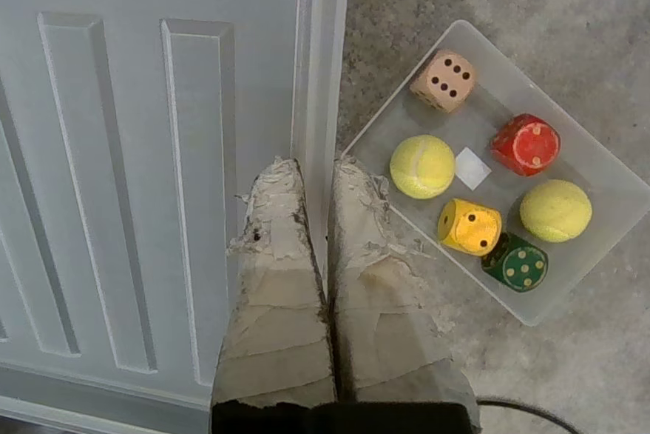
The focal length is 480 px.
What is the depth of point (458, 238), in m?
0.486
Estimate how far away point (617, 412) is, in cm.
55.8
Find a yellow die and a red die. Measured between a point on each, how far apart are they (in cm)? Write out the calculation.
Yellow die: at (469, 221), depth ≈ 48.2 cm
Red die: at (526, 144), depth ≈ 47.2 cm
Offset in the image plane ≈ 9.4 cm
Depth offset = 48.2 - 47.2 = 1.0 cm
Total distance = √(offset in the image plane² + depth offset²) = √(9.4² + 1.0²) = 9.5 cm
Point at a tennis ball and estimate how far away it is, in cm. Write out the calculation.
Location: (424, 160)
Edge pixels: (390, 167), (454, 167)
Apparent span = 454 - 390 = 64 px
Physical span ≈ 6.3 cm
Depth = focal length · physical span / apparent span = 480 · 6.3 / 64 = 47.2 cm
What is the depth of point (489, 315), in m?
0.549
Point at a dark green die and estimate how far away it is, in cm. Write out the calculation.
Location: (516, 260)
Edge pixels: (493, 249), (542, 278)
Apparent span = √((542 - 493)² + (278 - 249)²) = 57 px
Physical span ≈ 5.7 cm
Depth = focal length · physical span / apparent span = 480 · 5.7 / 57 = 48.0 cm
